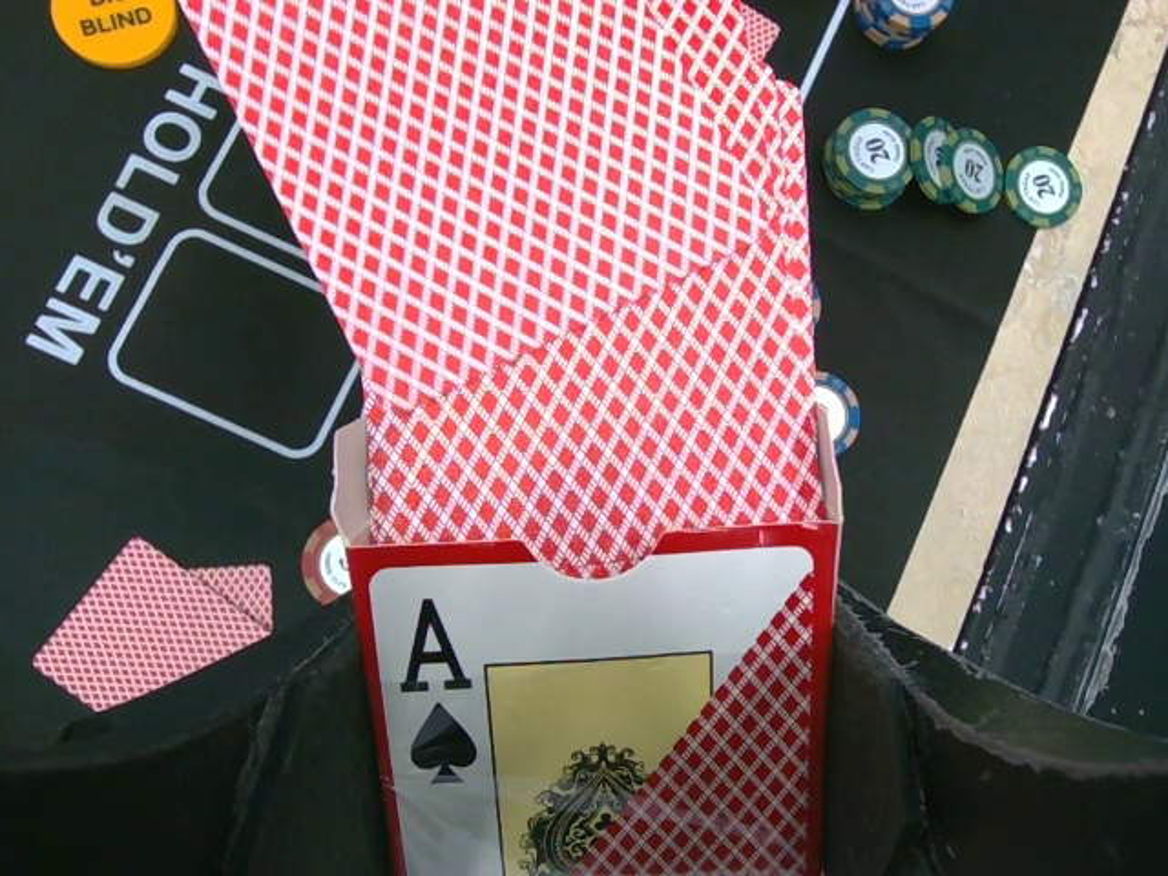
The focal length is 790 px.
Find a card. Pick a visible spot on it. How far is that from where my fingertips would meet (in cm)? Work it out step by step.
Where the fingertips would meet: pixel (612, 574), depth ≈ 14.8 cm
Card: pixel (564, 701), depth ≈ 10.5 cm
Ahead = object depth - fingertip depth = 10.5 - 14.8 = -4.3 cm
Right of the fingertips ≈ -0.4 cm
Down from the fingertips ≈ 1.0 cm
Total distance = √(ahead² + right² + down²) = √((-4.3)² + (-0.4)² + 1.0²) = 4.4 cm
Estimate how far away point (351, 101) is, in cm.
10.7
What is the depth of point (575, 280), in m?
0.108
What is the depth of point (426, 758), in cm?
10.6
